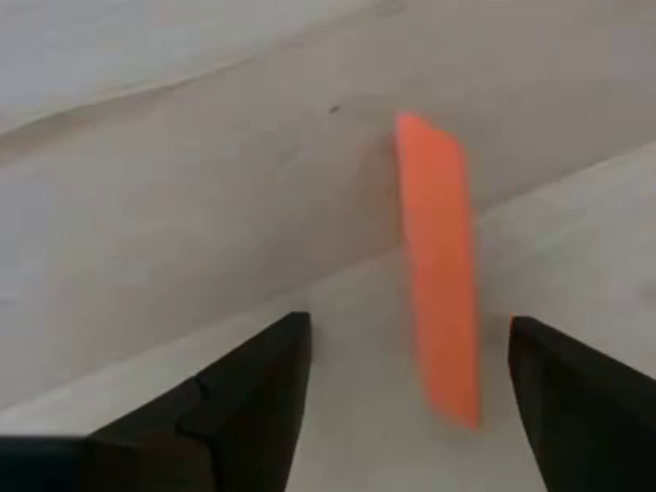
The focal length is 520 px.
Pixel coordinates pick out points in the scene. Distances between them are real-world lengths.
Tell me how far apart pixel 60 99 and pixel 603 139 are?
0.114 m

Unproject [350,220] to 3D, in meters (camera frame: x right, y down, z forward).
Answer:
(0.005, -0.005, 0.111)

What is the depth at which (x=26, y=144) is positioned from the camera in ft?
0.359

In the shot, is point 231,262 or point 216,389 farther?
point 231,262

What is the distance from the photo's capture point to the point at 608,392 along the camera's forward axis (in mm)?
69

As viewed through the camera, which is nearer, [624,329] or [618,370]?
[618,370]

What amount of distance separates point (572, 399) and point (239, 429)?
50 mm

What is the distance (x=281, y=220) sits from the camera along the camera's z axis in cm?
11.1

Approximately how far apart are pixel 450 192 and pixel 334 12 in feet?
0.146

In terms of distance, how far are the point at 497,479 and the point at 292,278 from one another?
0.065 meters

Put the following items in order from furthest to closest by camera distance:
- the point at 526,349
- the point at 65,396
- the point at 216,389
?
the point at 65,396 → the point at 526,349 → the point at 216,389

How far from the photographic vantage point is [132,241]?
111 mm

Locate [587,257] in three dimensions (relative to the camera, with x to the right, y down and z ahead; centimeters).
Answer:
(5.7, 0.2, 11.1)

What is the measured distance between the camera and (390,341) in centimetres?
11.3

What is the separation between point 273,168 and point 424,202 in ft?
0.107

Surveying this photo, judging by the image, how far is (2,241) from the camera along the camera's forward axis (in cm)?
11.1

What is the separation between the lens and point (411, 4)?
107 mm

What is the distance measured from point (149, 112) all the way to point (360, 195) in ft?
0.153

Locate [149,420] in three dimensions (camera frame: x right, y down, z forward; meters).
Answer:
(-0.021, 0.021, 0.064)

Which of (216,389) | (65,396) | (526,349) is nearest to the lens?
(216,389)

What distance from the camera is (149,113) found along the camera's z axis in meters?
0.109

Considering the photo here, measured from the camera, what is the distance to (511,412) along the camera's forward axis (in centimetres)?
11.4
